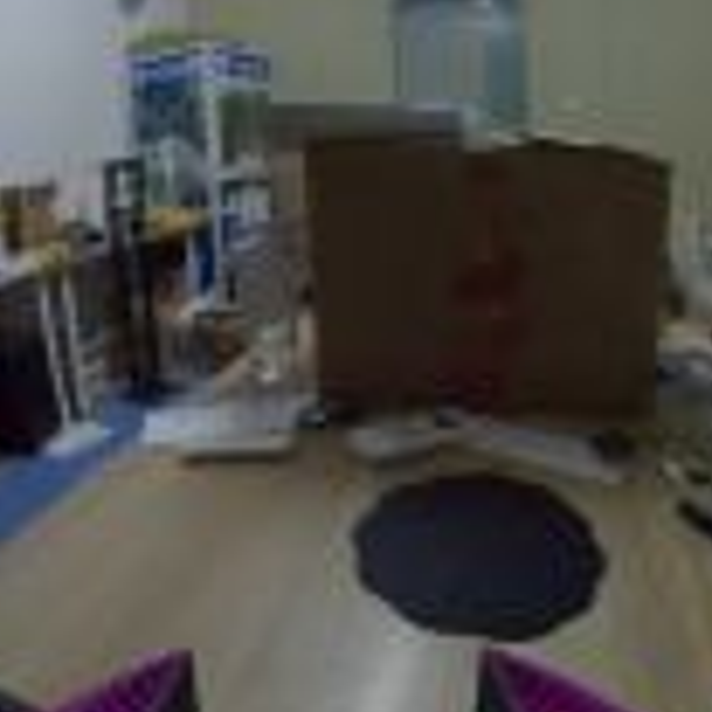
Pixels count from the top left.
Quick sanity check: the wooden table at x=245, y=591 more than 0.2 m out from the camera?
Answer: yes
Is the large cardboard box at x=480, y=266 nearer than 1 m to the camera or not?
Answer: yes
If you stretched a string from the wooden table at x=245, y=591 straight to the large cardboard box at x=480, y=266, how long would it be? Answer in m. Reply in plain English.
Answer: The direct distance between the wooden table at x=245, y=591 and the large cardboard box at x=480, y=266 works out to 0.4 m.
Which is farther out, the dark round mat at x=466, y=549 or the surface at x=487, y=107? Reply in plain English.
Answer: For the dark round mat at x=466, y=549 versus the surface at x=487, y=107, the deeper object is the surface at x=487, y=107.
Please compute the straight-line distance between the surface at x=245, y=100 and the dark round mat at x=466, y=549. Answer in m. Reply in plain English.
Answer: Going straight from the surface at x=245, y=100 to the dark round mat at x=466, y=549 covers 3.7 m.
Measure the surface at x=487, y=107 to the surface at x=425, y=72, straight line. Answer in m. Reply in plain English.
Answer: The surface at x=425, y=72 lies at a distance from the surface at x=487, y=107 of about 0.5 m.
